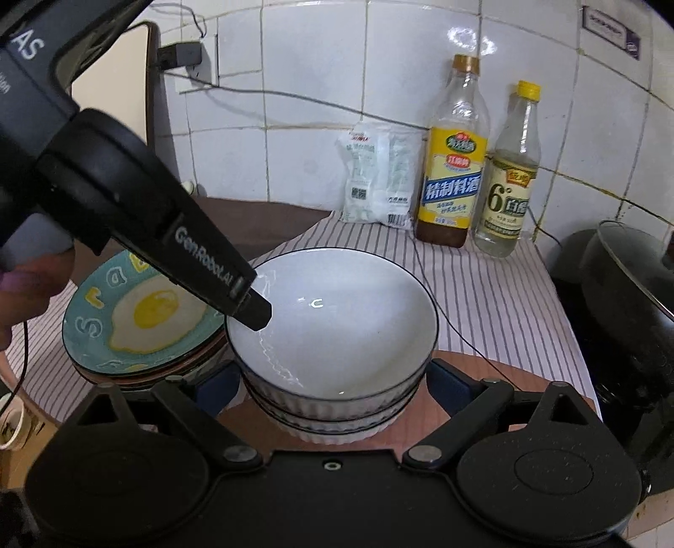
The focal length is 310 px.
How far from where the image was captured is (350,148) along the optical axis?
405 millimetres

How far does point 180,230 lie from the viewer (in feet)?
0.236

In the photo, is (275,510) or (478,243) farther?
(478,243)

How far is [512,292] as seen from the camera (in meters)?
0.347

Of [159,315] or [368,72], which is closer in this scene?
[159,315]

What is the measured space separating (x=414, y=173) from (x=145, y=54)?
49.4cm

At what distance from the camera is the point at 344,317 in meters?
0.180

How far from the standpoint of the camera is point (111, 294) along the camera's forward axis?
0.928 ft

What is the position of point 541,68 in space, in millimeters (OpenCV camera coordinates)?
(283, -305, 273)

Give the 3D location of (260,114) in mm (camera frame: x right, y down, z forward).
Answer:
(-115, -276, 422)

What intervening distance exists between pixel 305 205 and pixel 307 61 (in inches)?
9.40

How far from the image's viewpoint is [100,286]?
10.96 inches

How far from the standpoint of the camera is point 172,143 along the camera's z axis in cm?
47.7

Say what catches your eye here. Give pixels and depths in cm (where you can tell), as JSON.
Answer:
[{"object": "lidded black wok", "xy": [632, 295]}, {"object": "fried-egg design", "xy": [143, 321], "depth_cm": 26.4}]

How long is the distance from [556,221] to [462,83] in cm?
27.6

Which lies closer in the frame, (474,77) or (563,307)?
(474,77)

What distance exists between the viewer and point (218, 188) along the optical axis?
0.522 m

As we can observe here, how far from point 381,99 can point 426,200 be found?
0.158m
